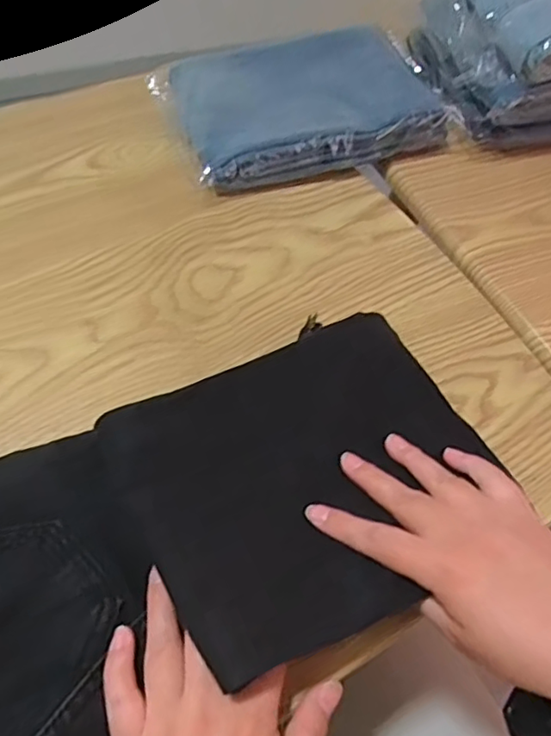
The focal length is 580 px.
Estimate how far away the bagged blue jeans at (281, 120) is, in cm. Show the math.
Edges: (178, 134), (431, 87)
Physical size: about 25.0 cm
Apparent size = sqrt((431 - 178)^2 + (134 - 87)^2) = 257 px
Distance from the camera = focal length * physical size / apparent size = 580 * 25.0 / 257 = 56.4 cm
